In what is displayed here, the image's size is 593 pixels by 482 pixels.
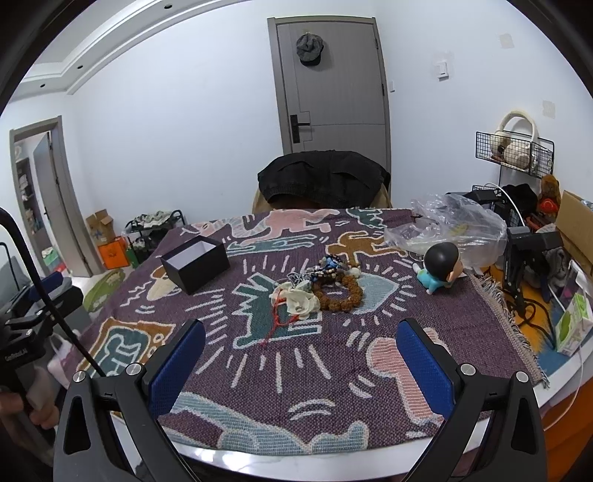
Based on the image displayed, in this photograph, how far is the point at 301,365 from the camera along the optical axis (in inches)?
10.46

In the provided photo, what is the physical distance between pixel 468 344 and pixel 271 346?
28.0cm

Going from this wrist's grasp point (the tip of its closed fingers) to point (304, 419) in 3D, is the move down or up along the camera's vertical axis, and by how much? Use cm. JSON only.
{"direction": "down", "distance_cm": 14.0}

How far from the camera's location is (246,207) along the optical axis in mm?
1953

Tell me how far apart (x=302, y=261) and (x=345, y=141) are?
1.550 m

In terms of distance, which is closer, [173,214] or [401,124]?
[401,124]

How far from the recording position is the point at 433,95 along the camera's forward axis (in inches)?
33.33

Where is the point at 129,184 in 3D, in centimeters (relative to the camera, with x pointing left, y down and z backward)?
(172.8, -71.5, -174.7)

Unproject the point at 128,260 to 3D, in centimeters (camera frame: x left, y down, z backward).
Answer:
(196.4, 5.9, -207.0)

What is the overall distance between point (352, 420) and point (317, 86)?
192.9 centimetres

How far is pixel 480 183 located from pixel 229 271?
0.995 meters

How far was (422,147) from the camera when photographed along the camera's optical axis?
3.782 ft

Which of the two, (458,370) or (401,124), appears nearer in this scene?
(458,370)

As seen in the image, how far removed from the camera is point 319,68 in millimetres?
1331

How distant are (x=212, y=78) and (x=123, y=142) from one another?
42.44 inches

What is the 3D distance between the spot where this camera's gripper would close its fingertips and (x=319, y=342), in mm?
178

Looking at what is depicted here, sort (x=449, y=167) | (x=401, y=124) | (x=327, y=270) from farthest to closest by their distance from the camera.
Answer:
(x=401, y=124) → (x=449, y=167) → (x=327, y=270)

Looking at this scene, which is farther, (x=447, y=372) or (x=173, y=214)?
(x=173, y=214)

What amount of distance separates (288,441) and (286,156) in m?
0.923

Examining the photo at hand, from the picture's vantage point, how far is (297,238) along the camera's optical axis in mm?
562

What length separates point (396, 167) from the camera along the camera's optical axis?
163.2 cm

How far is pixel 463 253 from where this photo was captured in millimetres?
335

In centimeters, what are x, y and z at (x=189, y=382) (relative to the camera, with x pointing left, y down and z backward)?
(14.7, 16.9, -24.3)

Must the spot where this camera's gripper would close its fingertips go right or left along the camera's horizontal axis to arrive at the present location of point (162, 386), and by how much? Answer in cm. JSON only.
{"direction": "left", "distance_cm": 5.2}

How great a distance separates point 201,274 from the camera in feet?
1.392

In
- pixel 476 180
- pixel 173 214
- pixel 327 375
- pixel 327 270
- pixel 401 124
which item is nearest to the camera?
pixel 327 375

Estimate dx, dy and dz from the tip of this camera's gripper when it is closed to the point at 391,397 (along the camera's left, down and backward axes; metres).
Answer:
(-0.103, 0.125, -0.078)
